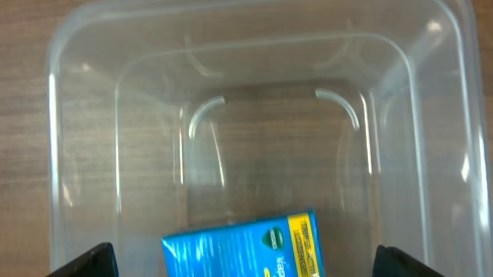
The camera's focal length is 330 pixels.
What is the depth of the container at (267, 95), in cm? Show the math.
Physical span ≈ 27.1 cm
Edge pixels: (51, 171), (483, 131)
Span in pixels = √((483 - 51)² + (171 - 131)²) = 434 px
Distance from the camera = focal length · physical span / span in pixels = 330 · 27.1 / 434 = 20.6 cm
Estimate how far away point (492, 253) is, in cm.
18.0
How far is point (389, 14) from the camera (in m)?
0.107
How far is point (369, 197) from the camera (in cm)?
19.2
